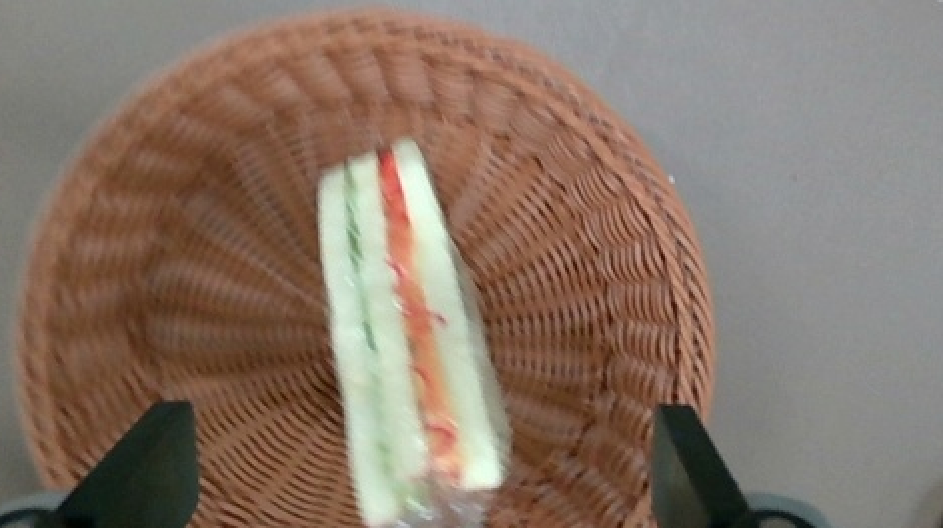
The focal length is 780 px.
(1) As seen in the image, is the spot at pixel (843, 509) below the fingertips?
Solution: Yes
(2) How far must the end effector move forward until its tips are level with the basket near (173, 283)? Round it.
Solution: 20 centimeters
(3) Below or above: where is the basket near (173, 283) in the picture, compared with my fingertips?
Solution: Above
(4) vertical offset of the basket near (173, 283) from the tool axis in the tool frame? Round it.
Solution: Down: 3 centimeters
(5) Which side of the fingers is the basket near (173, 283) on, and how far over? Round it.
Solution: Left: 13 centimeters
